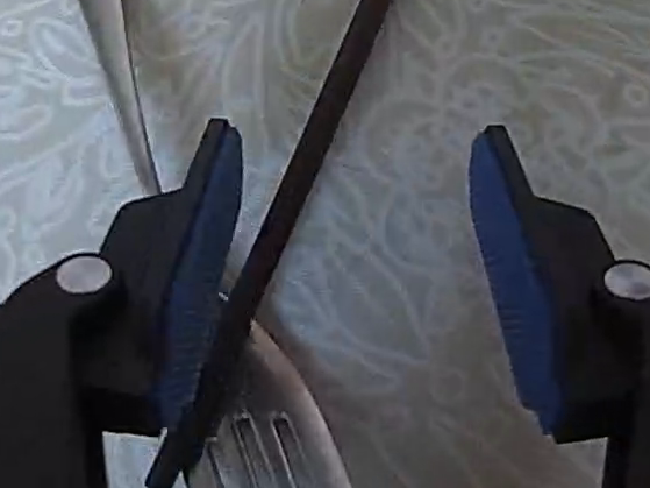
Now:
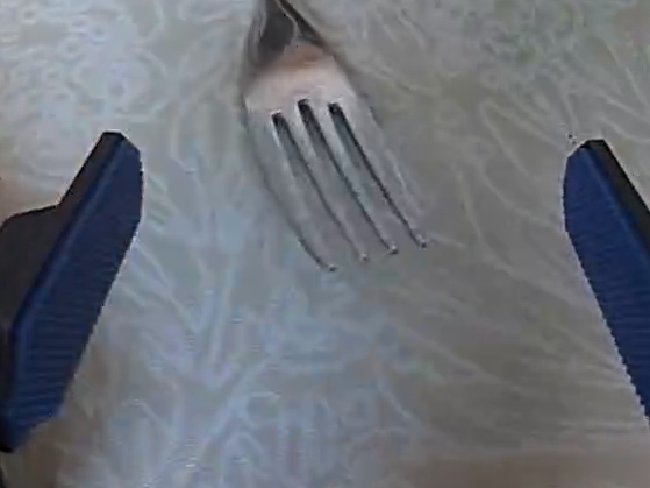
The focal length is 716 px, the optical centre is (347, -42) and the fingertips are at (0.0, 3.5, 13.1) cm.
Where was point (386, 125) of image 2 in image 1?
[359, 427]
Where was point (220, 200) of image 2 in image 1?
out of view
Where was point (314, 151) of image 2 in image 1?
out of view
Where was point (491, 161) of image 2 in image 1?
[507, 437]
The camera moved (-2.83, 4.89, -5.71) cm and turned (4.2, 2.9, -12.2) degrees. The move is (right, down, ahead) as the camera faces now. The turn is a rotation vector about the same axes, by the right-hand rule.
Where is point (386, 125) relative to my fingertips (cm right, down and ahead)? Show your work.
Same point in image 1: (359, 427)
Lens distortion: too large to triangulate
Depth by eye ≈ 15.7 cm
Right of the camera = (x − centre x) × depth / focal length = (386 − 347) × 15.7 / 716 = 0.9 cm
Down from the camera = (y − centre y) × depth / focal length = (125 − (-42)) × 15.7 / 716 = 3.7 cm
From the fingertips = (right, down, depth) − fingertips = (0.9, 3.7, 15.7) − (0.0, 3.5, 13.1) = (0.9, 0.2, 2.6) cm
Would the fingertips close on that exact spot? no
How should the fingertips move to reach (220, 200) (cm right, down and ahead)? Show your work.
Same point in image 1: out of view, so can't triangulate
Depth by eye ≈ 13.9 cm
Right of the camera ≈ -2.6 cm
Down from the camera ≈ 4.9 cm
From the fingertips = (right, down, depth) − fingertips = (-2.6, 4.9, 13.9) − (0.0, 3.5, 13.1) = (-2.6, 1.4, 0.8) cm
Would the fingertips close on that exact spot? maybe
